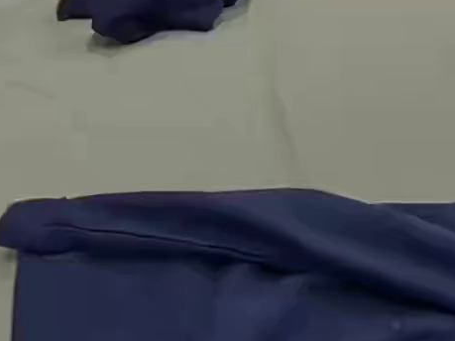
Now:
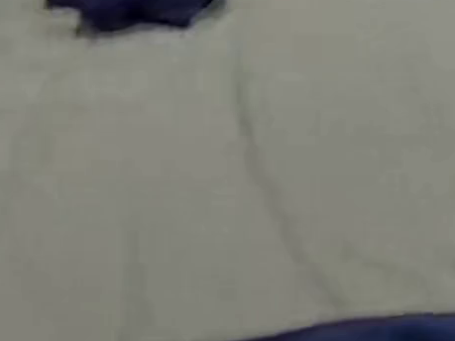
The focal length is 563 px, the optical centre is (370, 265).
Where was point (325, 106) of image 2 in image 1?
[371, 110]
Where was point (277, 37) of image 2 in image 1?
[309, 32]
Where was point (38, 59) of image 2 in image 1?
[55, 79]
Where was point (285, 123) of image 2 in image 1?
[330, 134]
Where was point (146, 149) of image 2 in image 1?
[178, 178]
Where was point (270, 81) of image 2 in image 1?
[307, 85]
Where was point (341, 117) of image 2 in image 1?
[390, 122]
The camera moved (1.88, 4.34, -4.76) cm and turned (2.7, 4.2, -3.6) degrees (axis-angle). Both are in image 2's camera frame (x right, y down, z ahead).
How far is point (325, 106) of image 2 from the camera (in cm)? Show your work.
In image 1: (371, 110)
Lens distortion: small
With the camera's turn undone = (371, 110) rotated by (-2.7, -4.2, 3.6) degrees = (339, 137)
Parallax in y = 137 - 106 = 31 px
Pixels from centre = 137 - 265 = -128 px
Depth = (focal length × move down - pixels from centre × move ahead) / parallax = (563 × 4.34 - (-128) × (-4.76)) / 31 = (2443.42 - 609.28) / 31 = 1834.14 / 31 = 59.2 cm
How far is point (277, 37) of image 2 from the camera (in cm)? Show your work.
In image 1: (309, 32)
Lens distortion: too large to triangulate
Estimated depth ≈ 71.7 cm
